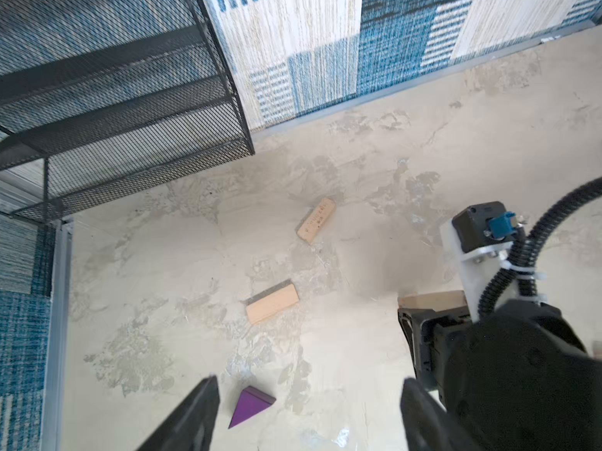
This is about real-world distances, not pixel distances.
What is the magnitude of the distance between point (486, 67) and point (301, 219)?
473mm

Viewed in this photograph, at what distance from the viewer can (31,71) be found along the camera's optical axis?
321 millimetres

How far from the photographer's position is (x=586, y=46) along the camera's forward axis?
48.9 cm

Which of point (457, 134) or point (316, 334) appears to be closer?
point (316, 334)

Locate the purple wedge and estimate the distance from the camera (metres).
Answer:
(250, 406), 0.322 metres

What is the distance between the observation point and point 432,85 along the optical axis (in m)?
0.50

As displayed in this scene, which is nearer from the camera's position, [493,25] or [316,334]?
[316,334]

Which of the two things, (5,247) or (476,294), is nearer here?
(476,294)

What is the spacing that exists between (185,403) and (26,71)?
44.6 centimetres

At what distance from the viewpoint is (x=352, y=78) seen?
1.627 feet

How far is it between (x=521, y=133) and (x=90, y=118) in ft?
2.34

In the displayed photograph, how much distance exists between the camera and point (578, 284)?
34.9 cm

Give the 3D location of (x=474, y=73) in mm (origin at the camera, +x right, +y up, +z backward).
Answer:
(345, 282, -496)

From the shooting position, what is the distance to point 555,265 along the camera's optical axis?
36.0 centimetres

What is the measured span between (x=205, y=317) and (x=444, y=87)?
22.73 inches

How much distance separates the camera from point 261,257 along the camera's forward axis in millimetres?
417

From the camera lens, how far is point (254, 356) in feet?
1.21

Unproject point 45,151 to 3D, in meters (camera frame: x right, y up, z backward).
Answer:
(-0.399, 0.109, -0.417)
